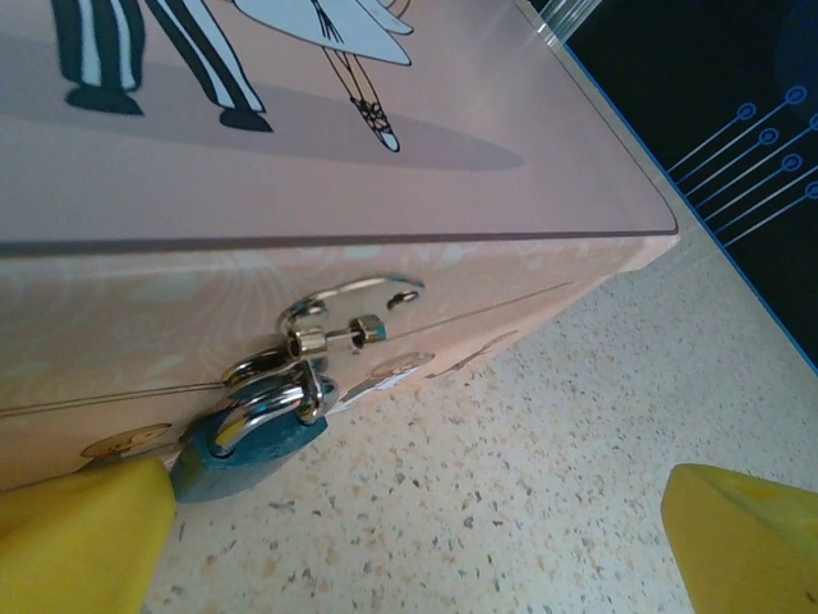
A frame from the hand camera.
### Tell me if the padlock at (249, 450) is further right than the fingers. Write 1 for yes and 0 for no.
0

